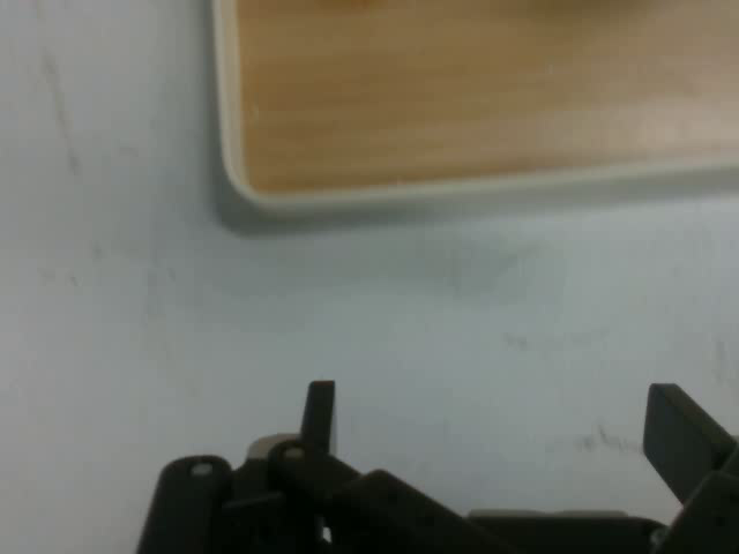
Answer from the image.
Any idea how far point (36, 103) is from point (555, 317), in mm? approximately 247 millimeters
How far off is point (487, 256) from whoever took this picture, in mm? approximately 300 millimeters
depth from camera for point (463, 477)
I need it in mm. approximately 288 millimeters
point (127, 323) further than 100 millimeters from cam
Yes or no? yes
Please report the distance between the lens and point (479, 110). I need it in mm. approximately 304 millimeters
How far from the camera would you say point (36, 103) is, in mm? approximately 314 millimeters
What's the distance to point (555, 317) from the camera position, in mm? approximately 295 millimeters
